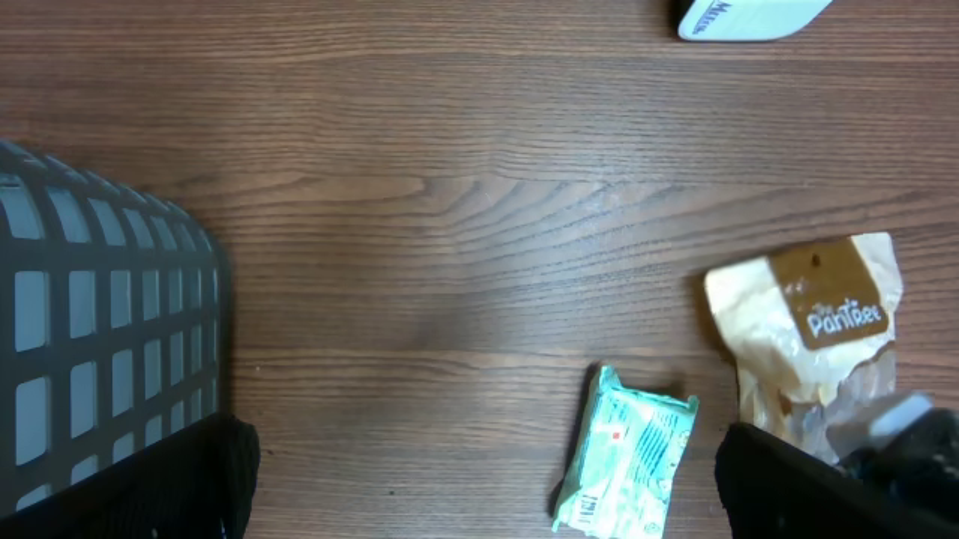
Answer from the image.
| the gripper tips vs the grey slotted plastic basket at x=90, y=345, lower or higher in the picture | lower |
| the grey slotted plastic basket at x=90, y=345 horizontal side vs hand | left |
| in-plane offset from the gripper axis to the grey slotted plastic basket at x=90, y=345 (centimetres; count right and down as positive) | [-14.6, 3.3] |
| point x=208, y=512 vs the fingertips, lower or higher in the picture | lower |
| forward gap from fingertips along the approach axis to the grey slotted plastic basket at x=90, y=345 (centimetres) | 7.9 |
